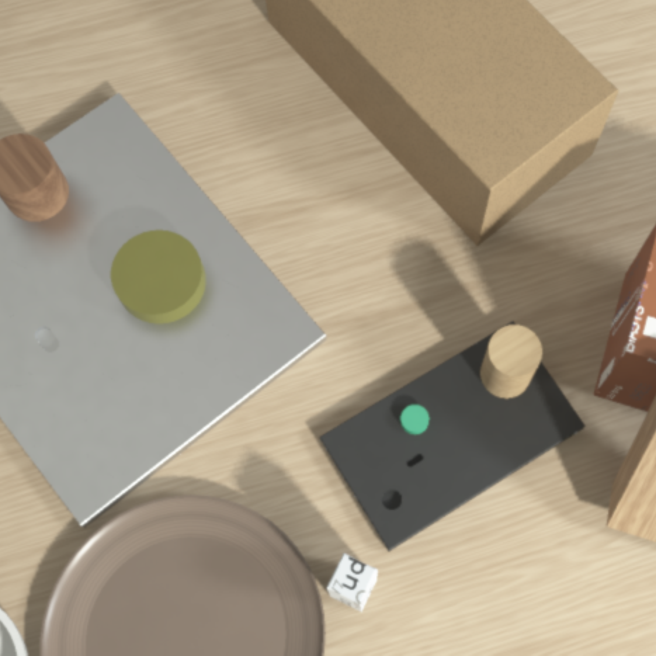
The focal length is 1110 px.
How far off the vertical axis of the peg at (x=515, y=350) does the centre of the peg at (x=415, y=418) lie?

6 centimeters.

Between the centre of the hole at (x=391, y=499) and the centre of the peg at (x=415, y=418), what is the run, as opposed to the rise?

5 centimeters.

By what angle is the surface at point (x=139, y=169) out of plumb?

90°.

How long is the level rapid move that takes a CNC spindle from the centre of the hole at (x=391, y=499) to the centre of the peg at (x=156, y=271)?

19 centimeters.

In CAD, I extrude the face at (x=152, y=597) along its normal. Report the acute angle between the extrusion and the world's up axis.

0°.

